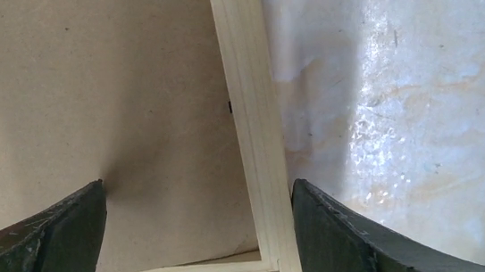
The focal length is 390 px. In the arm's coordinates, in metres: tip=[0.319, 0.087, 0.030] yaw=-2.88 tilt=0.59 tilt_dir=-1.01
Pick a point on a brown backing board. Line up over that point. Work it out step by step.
Brown backing board: at (27, 78)
Going straight down, the gripper lands at: (200, 181)
Gap right in the image ≈ -0.071 m
Gap up in the image ≈ 0.039 m
Image right, in the arm's axes = (cos(yaw), sin(yaw)) = (cos(-2.88), sin(-2.88)) = (-0.966, -0.259)
Image up, in the arm's axes = (-sin(yaw), cos(yaw)) = (0.259, -0.966)
Move = gap right × image right + gap up × image up = -0.071 × (-0.966, -0.259) + 0.039 × (0.259, -0.966) = (0.079, -0.019) m
Target = tip + move = (0.319, 0.087) + (0.079, -0.019) = (0.398, 0.068) m
Distance to move = √(0.079² + (-0.019)²) = 0.081 m
Lined up before the move (within 0.02 m)? 0.081 ≥ 0.02, so no
